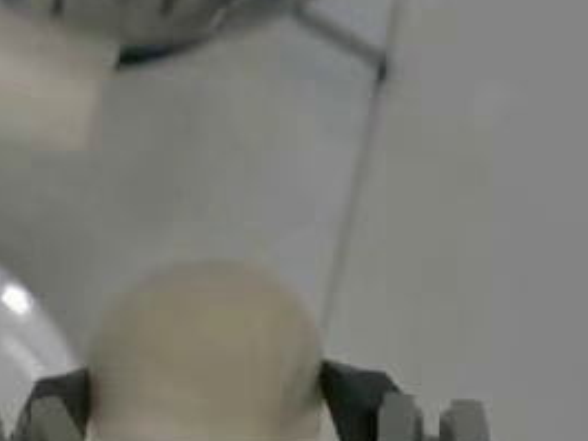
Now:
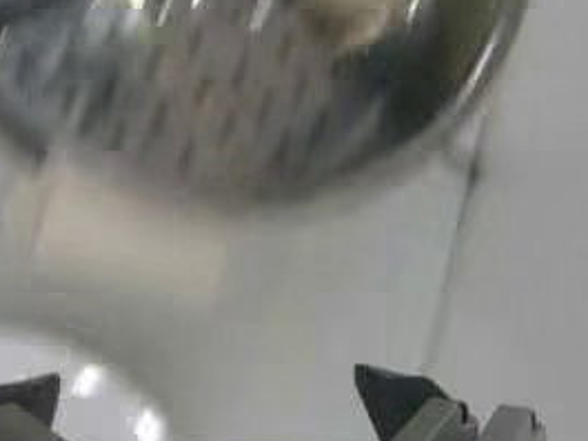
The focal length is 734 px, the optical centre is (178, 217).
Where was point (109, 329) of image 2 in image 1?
out of view
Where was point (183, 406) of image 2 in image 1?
[79, 308]
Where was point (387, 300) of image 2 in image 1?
[293, 199]
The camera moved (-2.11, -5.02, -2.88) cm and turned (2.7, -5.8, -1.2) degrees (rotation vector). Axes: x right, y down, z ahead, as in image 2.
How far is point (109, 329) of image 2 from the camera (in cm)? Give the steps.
Same point in image 1: out of view, so can't triangulate
Estimated depth ~ 48.8 cm
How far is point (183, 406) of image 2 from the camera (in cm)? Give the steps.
Same point in image 1: (79, 308)
Lens distortion: small
Corrected for the turn = (79, 308) rotated by (-2.7, 5.8, 1.2) degrees = (151, 341)
Shift in y = 341 - 406 = -65 px
Pixels from centre = 341 - 217 = 124 px
Depth = (focal length * move down - pixels from centre * move ahead) / shift = (734 * (-5.02) - 124 * (-2.88)) / (-65) = (-3684.68 - (-357.12)) / (-65) = -3327.56 / (-65) = 51.2 cm
